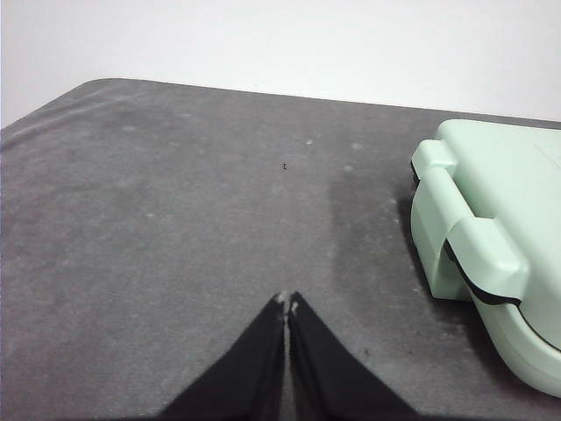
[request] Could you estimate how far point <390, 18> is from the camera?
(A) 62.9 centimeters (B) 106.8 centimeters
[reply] (A)
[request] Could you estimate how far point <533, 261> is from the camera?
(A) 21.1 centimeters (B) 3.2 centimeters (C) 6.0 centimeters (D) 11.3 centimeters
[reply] (A)
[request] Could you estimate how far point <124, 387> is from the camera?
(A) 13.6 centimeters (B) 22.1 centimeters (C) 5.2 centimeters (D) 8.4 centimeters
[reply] (B)
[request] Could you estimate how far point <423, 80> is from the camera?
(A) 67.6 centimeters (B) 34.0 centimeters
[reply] (A)
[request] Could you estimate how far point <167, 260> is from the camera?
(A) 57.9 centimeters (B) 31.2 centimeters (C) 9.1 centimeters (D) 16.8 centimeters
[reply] (B)
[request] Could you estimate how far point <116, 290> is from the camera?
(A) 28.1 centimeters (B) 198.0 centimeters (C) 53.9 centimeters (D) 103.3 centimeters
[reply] (A)
